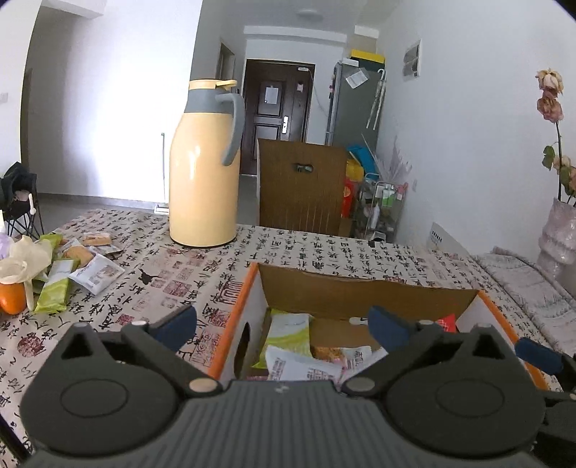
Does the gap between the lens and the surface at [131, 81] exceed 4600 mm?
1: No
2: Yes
1
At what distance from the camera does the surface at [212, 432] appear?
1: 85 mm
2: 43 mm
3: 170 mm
2
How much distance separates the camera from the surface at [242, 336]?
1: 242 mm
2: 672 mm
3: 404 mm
1
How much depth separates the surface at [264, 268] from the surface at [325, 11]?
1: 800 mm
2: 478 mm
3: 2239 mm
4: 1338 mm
3
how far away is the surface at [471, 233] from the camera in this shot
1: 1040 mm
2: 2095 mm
1
